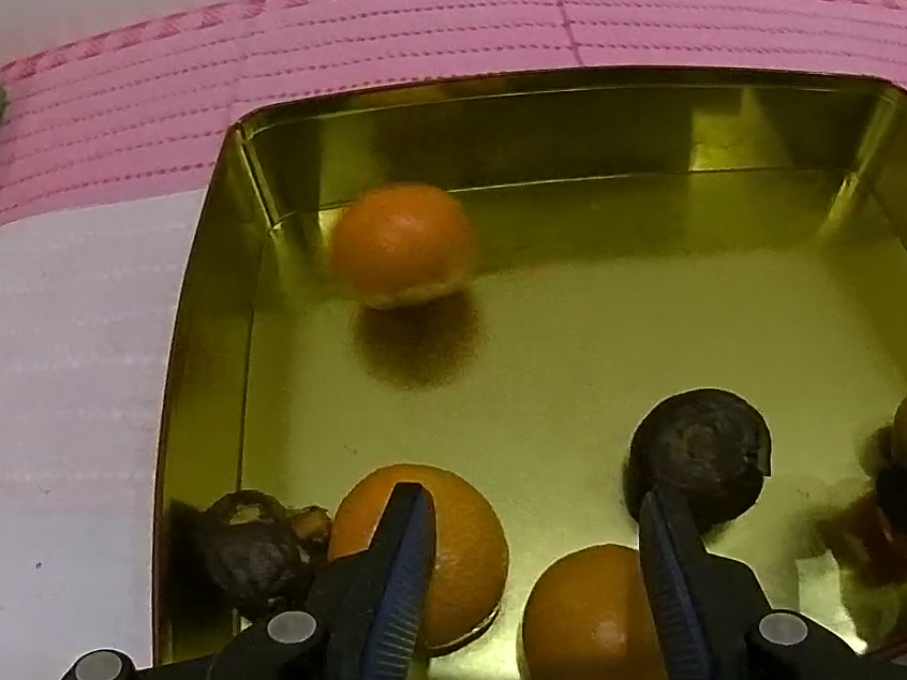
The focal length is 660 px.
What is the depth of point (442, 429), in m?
0.18
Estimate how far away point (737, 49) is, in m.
0.30
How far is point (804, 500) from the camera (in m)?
0.17
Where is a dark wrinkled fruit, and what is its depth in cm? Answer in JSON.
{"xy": [700, 444], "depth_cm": 15.5}
